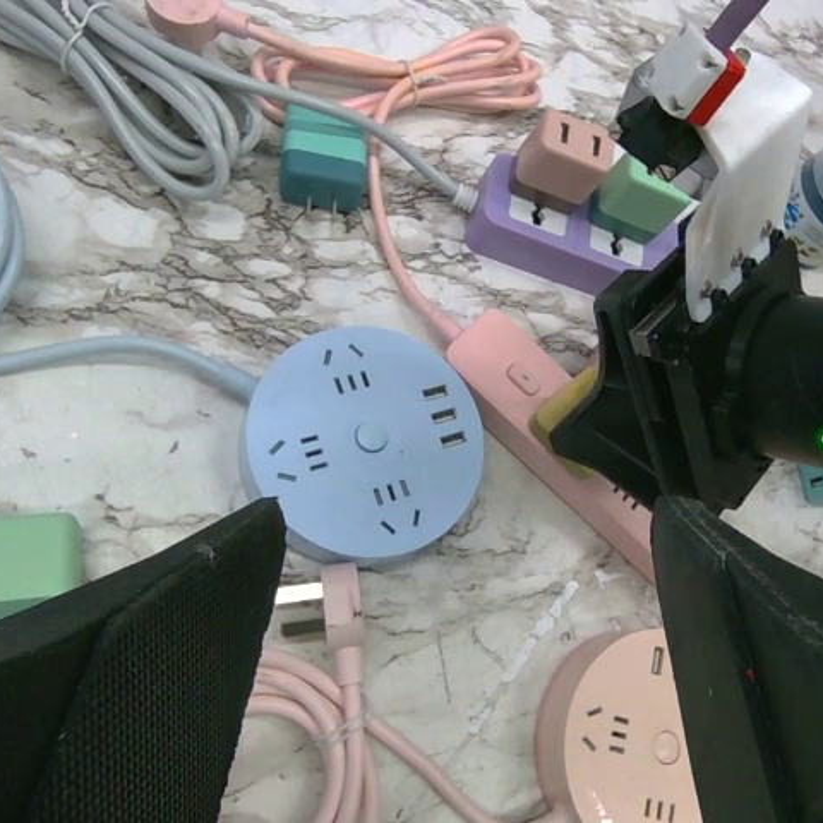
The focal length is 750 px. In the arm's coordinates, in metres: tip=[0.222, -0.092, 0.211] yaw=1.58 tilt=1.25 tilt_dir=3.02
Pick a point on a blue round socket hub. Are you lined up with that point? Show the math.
Blue round socket hub: pixel (362, 424)
Spot straight below the gripper: (326, 601)
Error right in the picture ≈ 0.011 m
Error up in the picture ≈ 0.078 m
Picture right, in the arm's axes = (cos(yaw), sin(yaw)) = (cos(1.58), sin(1.58)) = (-0.009, 1.000)
Picture up, in the arm's axes = (-sin(yaw), cos(yaw)) = (-1.000, -0.009)
Move = error right · picture right + error up · picture up = 0.011 · (-0.009, 1.000) + 0.078 · (-1.000, -0.009) = (-0.078, 0.010) m
Goal = tip + move = (0.222, -0.092) + (-0.078, 0.010) = (0.144, -0.082) m
Distance to move = √((-0.078)² + 0.010²) = 0.079 m
Lined up (within 0.02 m)? 0.079 ≥ 0.02, so no
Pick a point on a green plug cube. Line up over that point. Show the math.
Green plug cube: pixel (14, 556)
Spot straight below the gripper: (326, 601)
Error right in the picture ≈ -0.113 m
Error up in the picture ≈ 0.012 m
Picture right, in the arm's axes = (cos(yaw), sin(yaw)) = (cos(1.58), sin(1.58)) = (-0.009, 1.000)
Picture up, in the arm's axes = (-sin(yaw), cos(yaw)) = (-1.000, -0.009)
Move = error right · picture right + error up · picture up = -0.113 · (-0.009, 1.000) + 0.012 · (-1.000, -0.009) = (-0.011, -0.113) m
Goal = tip + move = (0.222, -0.092) + (-0.011, -0.113) = (0.211, -0.205) m
Distance to move = √((-0.011)² + (-0.113)²) = 0.114 m
Lined up to begin with (within 0.02 m)? 0.114 ≥ 0.02, so no
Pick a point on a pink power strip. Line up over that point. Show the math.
Pink power strip: pixel (510, 372)
Spot straight below the gripper: (326, 601)
Error right in the picture ≈ 0.082 m
Error up in the picture ≈ 0.114 m
Picture right, in the arm's axes = (cos(yaw), sin(yaw)) = (cos(1.58), sin(1.58)) = (-0.009, 1.000)
Picture up, in the arm's axes = (-sin(yaw), cos(yaw)) = (-1.000, -0.009)
Move = error right · picture right + error up · picture up = 0.082 · (-0.009, 1.000) + 0.114 · (-1.000, -0.009) = (-0.115, 0.081) m
Goal = tip + move = (0.222, -0.092) + (-0.115, 0.081) = (0.107, -0.011) m
Distance to move = √((-0.115)² + 0.081²) = 0.141 m
Lined up to begin with (within 0.02 m)? 0.141 ≥ 0.02, so no
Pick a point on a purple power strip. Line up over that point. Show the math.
Purple power strip: pixel (554, 256)
Spot straight below the gripper: (326, 601)
Error right in the picture ≈ 0.113 m
Error up in the picture ≈ 0.191 m
Picture right, in the arm's axes = (cos(yaw), sin(yaw)) = (cos(1.58), sin(1.58)) = (-0.009, 1.000)
Picture up, in the arm's axes = (-sin(yaw), cos(yaw)) = (-1.000, -0.009)
Move = error right · picture right + error up · picture up = 0.113 · (-0.009, 1.000) + 0.191 · (-1.000, -0.009) = (-0.192, 0.111) m
Goal = tip + move = (0.222, -0.092) + (-0.192, 0.111) = (0.030, 0.019) m
Distance to move = √((-0.192)² + 0.111²) = 0.222 m
Lined up to begin with (within 0.02 m)? 0.222 ≥ 0.02, so no
